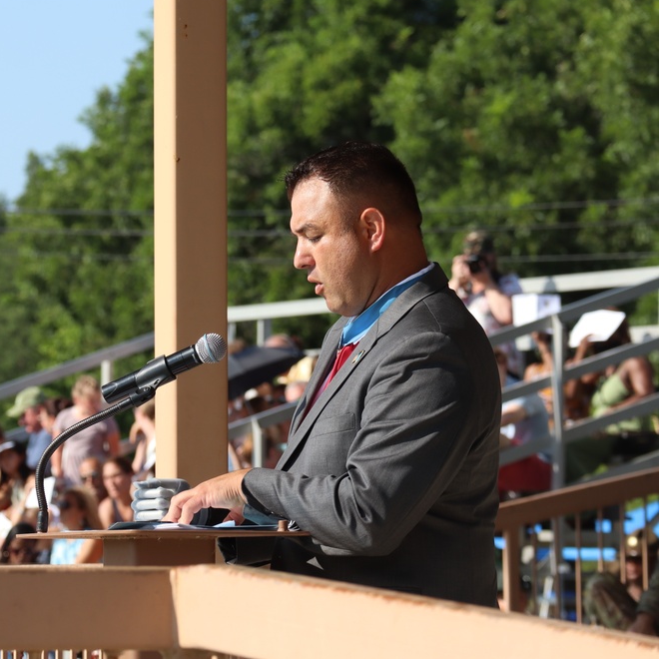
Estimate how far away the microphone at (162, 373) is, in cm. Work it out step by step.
Opposite edges: (106, 402), (225, 342)
True size across the view ≈ 25.2 cm
Size in the image = sqrt((225 - 106)^2 + (402 - 342)^2) = 133 px
Focal length ≈ 2650 px
Distance from the camera = focal length * true size / size in the image = 2650 * 25.2 / 133 = 502.1 cm
